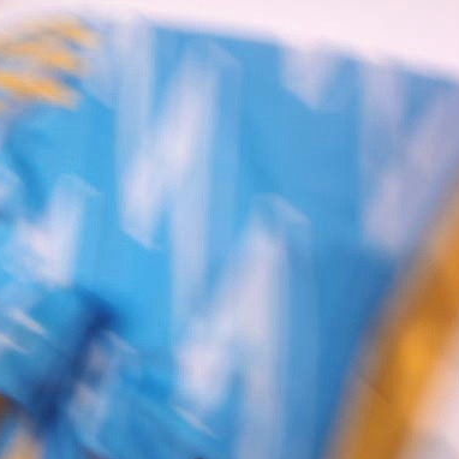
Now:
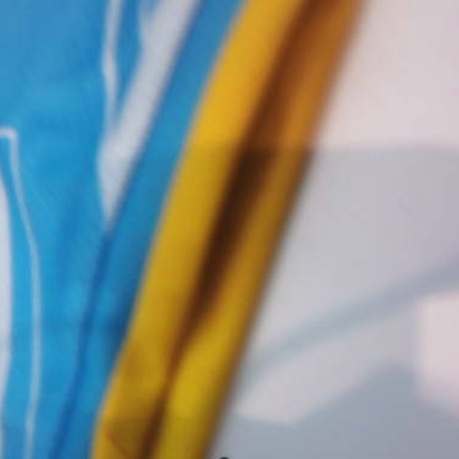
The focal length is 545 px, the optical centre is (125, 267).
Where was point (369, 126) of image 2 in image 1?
out of view
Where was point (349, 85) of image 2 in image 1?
out of view
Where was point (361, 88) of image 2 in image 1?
out of view
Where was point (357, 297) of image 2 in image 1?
out of view
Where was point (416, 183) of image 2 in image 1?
out of view
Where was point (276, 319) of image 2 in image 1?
out of view
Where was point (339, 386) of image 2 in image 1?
out of view
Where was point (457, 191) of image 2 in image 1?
out of view
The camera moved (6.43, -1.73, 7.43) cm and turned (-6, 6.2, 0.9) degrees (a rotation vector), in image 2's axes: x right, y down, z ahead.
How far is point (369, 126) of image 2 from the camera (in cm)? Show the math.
Match in image 1: out of view, so can't triangulate
Depth by eye: about 10.2 cm
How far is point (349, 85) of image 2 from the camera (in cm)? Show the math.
Match in image 1: out of view, so can't triangulate
Depth by eye: about 10.5 cm
